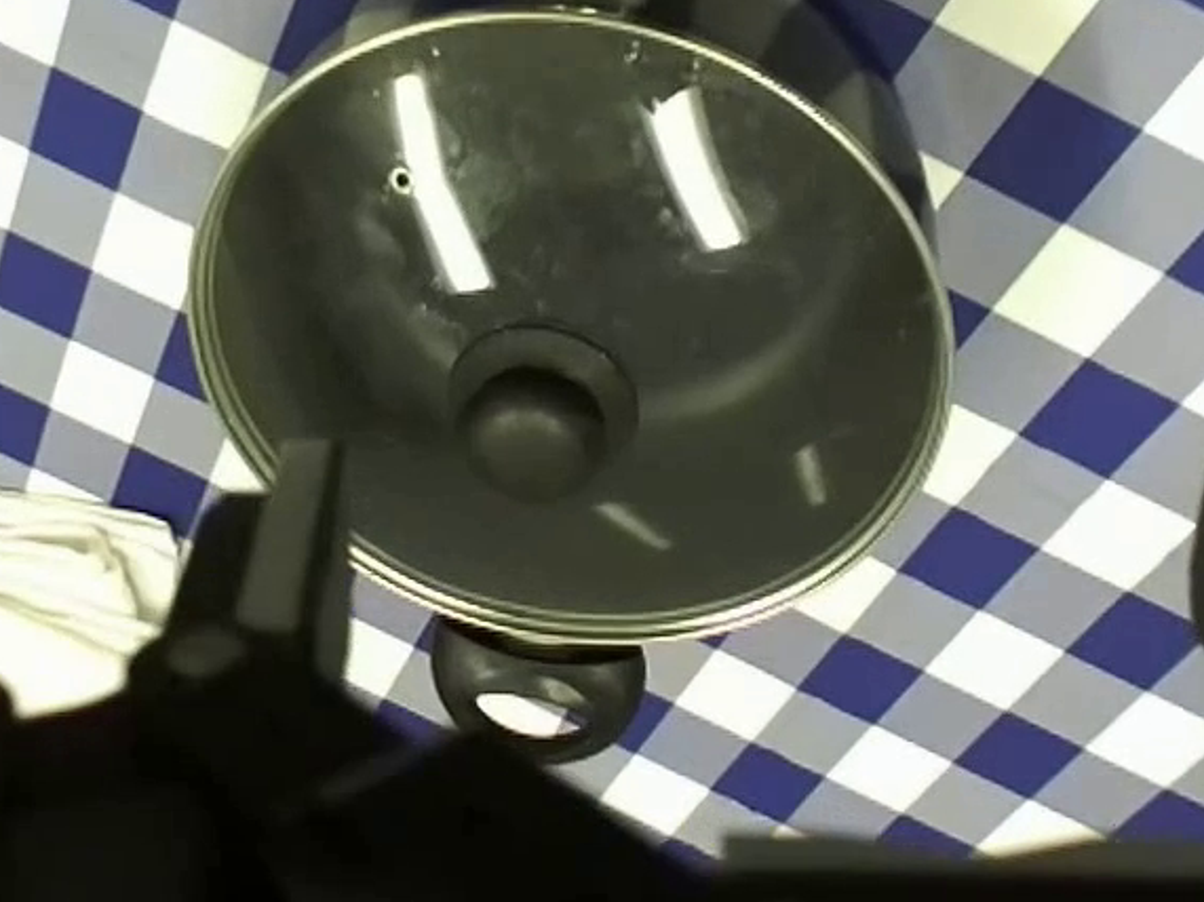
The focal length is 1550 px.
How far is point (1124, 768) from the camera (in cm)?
69.4
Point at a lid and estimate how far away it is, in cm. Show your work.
Position in the image: (564, 264)
Endpoints: (299, 78), (845, 564)
Size in the image = √((845 - 299)² + (564 - 78)²) = 731 px
Physical size ≈ 24.2 cm
Depth = focal length × physical size / size in the image = 1550 × 24.2 / 731 = 51.3 cm
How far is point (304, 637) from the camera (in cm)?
12.2
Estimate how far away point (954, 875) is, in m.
0.097
